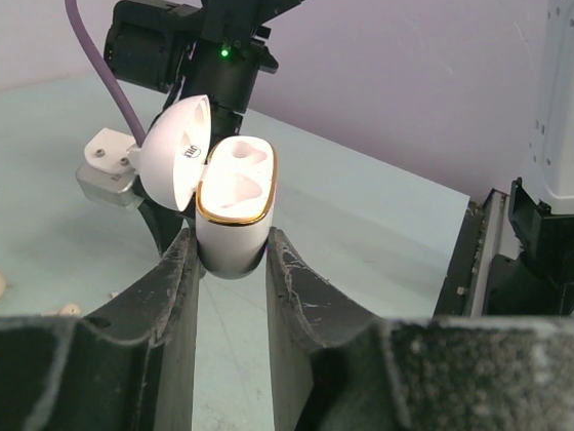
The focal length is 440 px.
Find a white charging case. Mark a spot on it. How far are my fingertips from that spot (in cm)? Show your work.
Where the fingertips would meet: pixel (236, 238), depth ≈ 14.9 cm
White charging case: pixel (230, 177), depth ≈ 13.3 cm
Ahead = object depth - fingertip depth = 13.3 - 14.9 = -1.6 cm
Right of the fingertips ≈ -0.2 cm
Down from the fingertips ≈ -2.0 cm
Straight-line distance = sqrt(ahead^2 + right^2 + down^2) = sqrt((-1.6)^2 + (-0.2)^2 + (-2.0)^2) = 2.6 cm
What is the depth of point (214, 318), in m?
0.386
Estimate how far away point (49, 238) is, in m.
0.436
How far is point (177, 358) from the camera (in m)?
0.078
